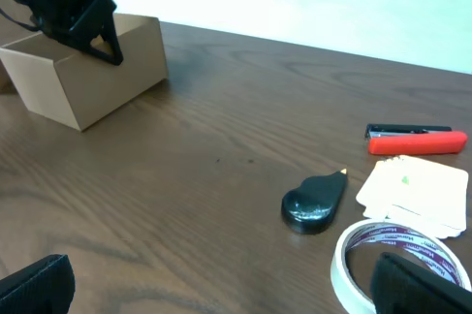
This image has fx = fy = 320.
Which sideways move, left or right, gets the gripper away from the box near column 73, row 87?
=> right
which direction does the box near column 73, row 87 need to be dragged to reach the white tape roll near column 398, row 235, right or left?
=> right
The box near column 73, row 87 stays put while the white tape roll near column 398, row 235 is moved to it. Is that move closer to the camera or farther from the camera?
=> farther
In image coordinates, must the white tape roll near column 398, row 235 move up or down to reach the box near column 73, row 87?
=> up
